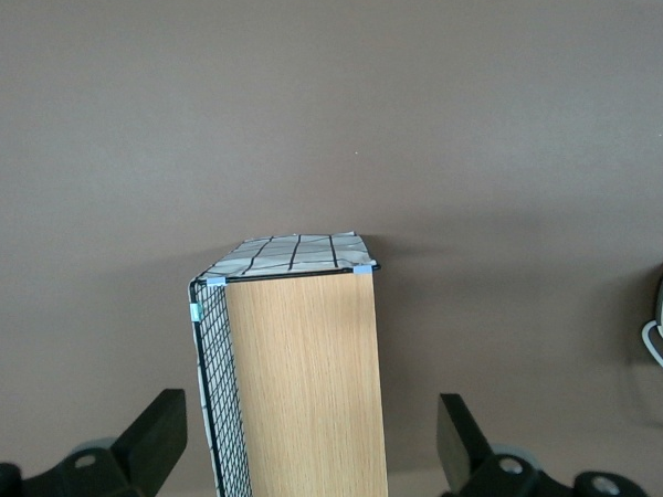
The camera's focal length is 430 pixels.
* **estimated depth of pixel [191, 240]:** 0.57 metres
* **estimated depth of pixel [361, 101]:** 0.55 metres
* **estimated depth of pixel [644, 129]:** 0.56 metres
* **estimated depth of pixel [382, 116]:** 0.56 metres
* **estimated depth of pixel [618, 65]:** 0.55 metres
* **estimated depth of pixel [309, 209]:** 0.57 metres
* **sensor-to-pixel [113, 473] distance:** 0.10 metres
